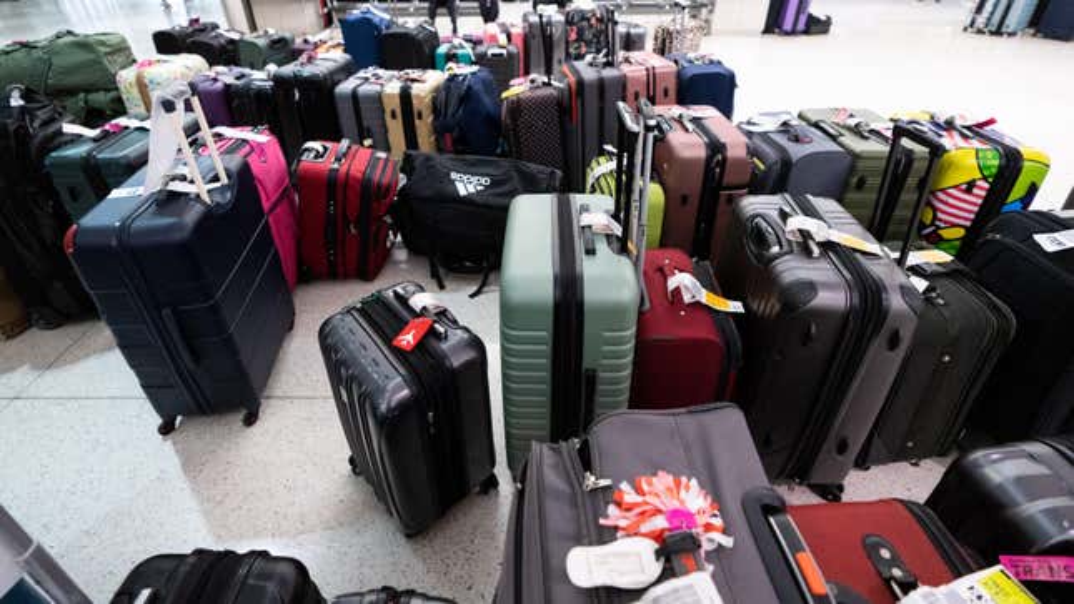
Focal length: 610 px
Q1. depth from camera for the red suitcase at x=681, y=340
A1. 151 cm

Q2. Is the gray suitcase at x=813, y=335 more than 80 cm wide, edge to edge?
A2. No

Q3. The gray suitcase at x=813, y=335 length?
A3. 75 cm

